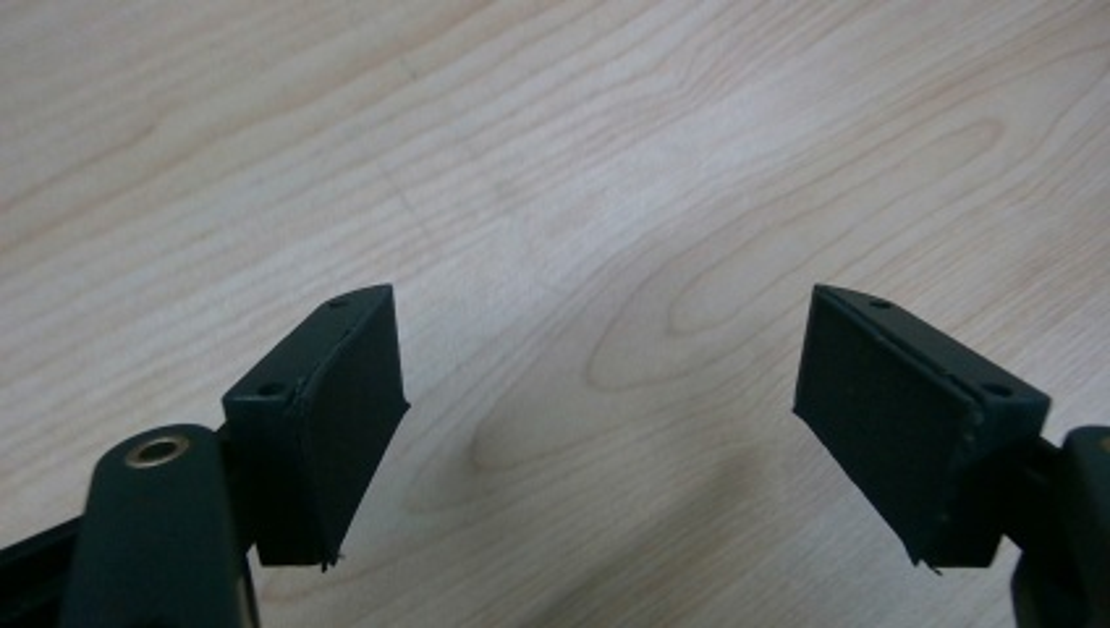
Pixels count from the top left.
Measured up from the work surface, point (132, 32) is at 0.00 m.
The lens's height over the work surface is 0.12 m.
